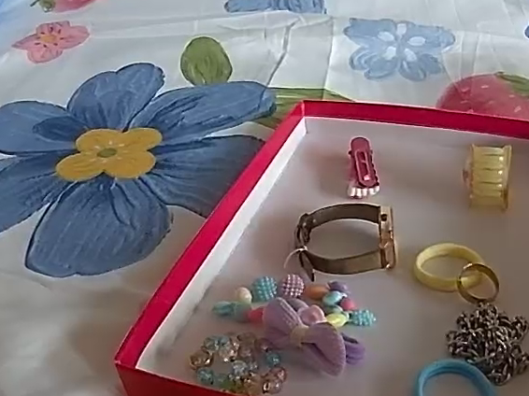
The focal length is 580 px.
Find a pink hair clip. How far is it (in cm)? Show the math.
Position in the image: (300, 330)
Edge pixels: (264, 309), (359, 361)
Span in pixels = sqrt((359 - 264)^2 + (361 - 309)^2) = 108 px
Actual span ≈ 5.0 cm
Depth = focal length * actual span / span in pixels = 580 * 5.0 / 108 = 26.9 cm
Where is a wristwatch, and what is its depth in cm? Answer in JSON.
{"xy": [382, 258], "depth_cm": 30.6}
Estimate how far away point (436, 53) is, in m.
0.530
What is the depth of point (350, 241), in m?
0.336
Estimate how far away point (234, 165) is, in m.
0.396
